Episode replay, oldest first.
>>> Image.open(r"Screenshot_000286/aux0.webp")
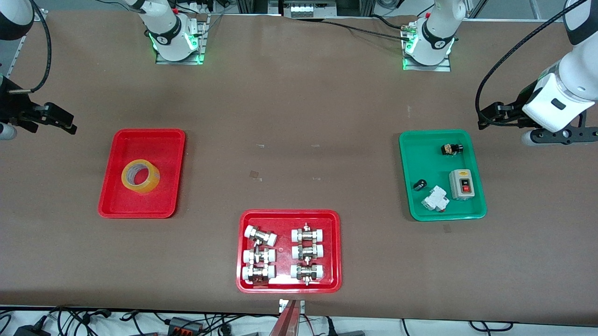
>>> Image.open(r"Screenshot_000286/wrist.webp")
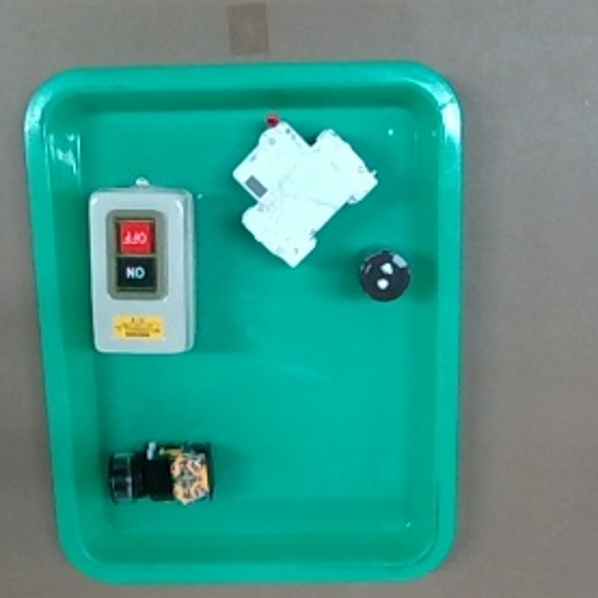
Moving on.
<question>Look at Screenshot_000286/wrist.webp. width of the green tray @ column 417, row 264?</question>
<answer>Roughly 26.6 centimeters.</answer>
